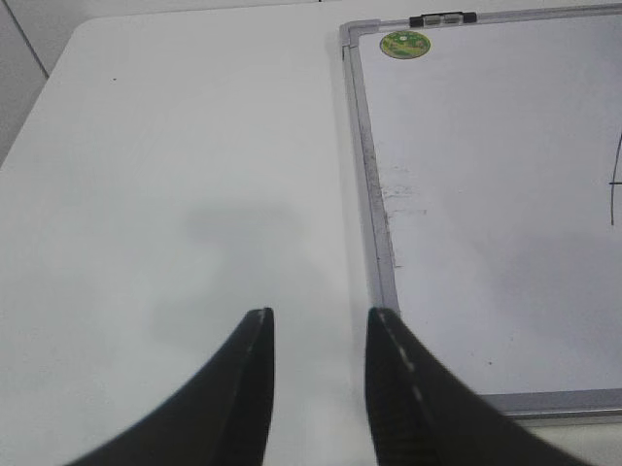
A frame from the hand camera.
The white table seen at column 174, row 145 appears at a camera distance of 47.7 cm.
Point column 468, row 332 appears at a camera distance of 33.0 cm.
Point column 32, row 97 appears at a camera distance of 64.8 cm.
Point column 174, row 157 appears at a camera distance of 46.6 cm.
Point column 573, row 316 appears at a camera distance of 33.3 cm.
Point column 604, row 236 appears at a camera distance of 37.2 cm.
